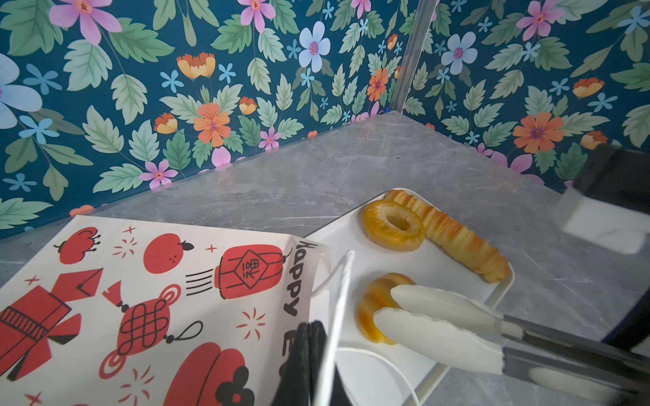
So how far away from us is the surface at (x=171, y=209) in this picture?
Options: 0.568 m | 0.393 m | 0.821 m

0.393 m

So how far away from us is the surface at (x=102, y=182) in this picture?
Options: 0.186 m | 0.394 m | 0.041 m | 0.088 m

0.394 m

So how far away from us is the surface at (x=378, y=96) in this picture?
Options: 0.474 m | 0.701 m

0.701 m

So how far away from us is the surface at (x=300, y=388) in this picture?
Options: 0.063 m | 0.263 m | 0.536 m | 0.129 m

0.063 m

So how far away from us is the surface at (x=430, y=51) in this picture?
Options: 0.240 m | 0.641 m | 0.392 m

0.641 m

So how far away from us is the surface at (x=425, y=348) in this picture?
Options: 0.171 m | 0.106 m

0.171 m

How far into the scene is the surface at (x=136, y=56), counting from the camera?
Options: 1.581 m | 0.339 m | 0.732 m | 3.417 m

0.339 m

